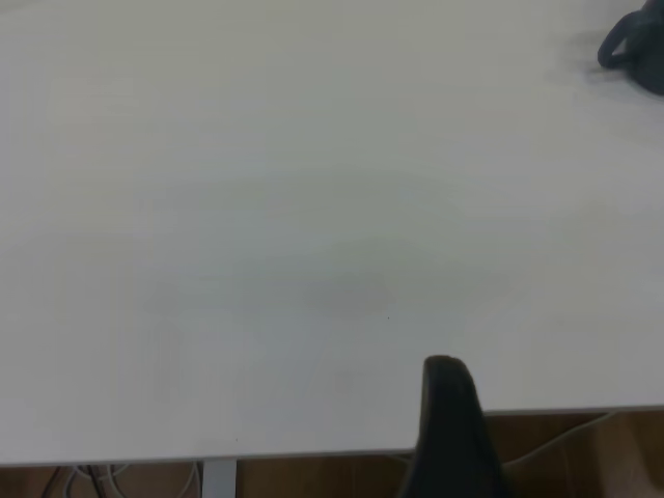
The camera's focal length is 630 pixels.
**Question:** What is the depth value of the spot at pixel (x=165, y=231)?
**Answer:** 0.529 meters

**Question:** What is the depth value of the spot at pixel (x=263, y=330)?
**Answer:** 0.492 meters

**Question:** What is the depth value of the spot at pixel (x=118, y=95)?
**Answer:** 0.590 meters

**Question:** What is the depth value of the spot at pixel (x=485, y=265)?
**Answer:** 0.513 meters

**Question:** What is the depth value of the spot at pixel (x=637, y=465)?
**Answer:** 1.160 meters

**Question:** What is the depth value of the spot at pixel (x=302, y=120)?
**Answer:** 0.576 meters

